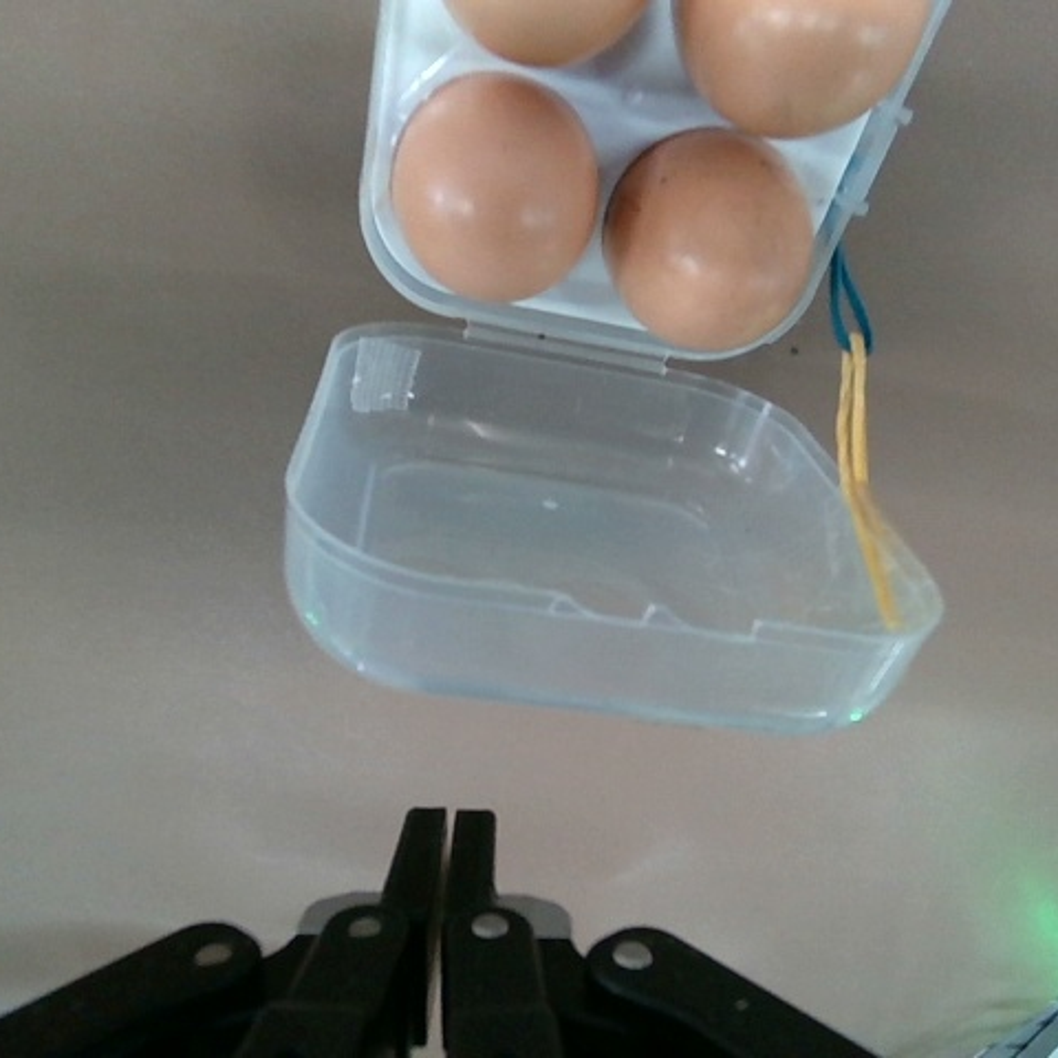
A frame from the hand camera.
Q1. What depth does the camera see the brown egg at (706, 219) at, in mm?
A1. 167 millimetres from the camera.

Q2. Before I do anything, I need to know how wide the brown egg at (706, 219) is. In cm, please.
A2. About 4.0 centimetres.

